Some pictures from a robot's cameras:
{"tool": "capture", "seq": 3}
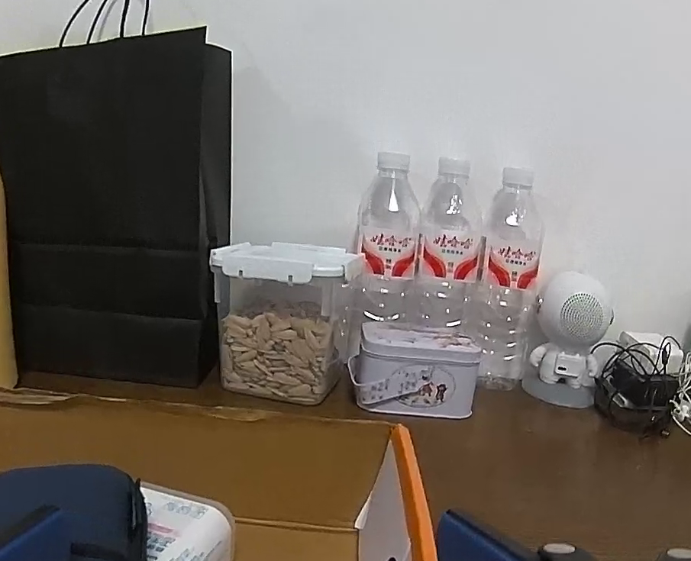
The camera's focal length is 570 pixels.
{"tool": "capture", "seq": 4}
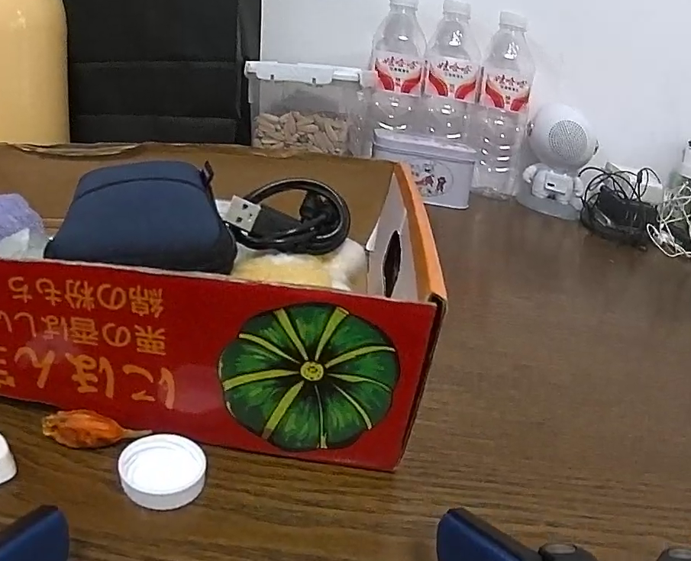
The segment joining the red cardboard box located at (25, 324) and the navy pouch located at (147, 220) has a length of 0.06 m.
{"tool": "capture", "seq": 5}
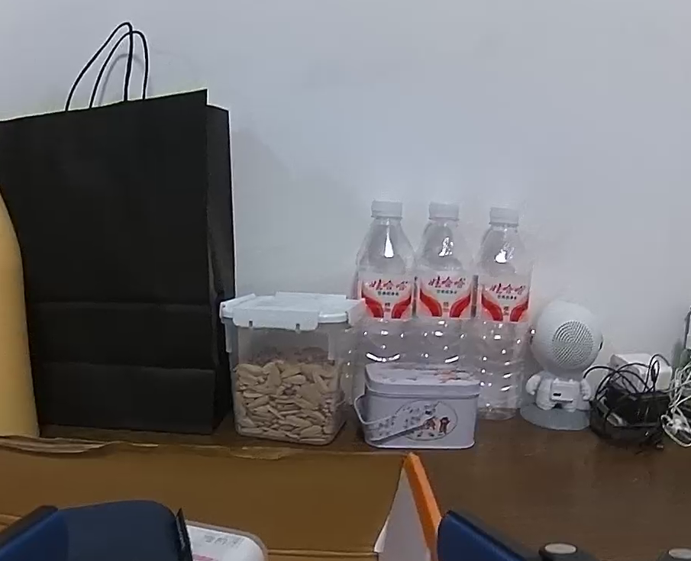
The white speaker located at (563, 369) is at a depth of 0.58 m.
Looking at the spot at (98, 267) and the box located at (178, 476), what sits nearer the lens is the box located at (178, 476).
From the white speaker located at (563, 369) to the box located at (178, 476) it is 0.44 m.
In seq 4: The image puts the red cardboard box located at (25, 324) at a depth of 0.18 m.
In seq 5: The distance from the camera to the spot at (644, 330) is 0.64 m.
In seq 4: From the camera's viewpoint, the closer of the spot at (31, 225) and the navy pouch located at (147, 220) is the navy pouch located at (147, 220).
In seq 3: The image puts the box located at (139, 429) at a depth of 0.29 m.
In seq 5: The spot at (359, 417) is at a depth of 0.53 m.
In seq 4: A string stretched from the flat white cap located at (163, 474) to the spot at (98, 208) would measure 0.11 m.
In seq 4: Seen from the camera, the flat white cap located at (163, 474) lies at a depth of 0.17 m.
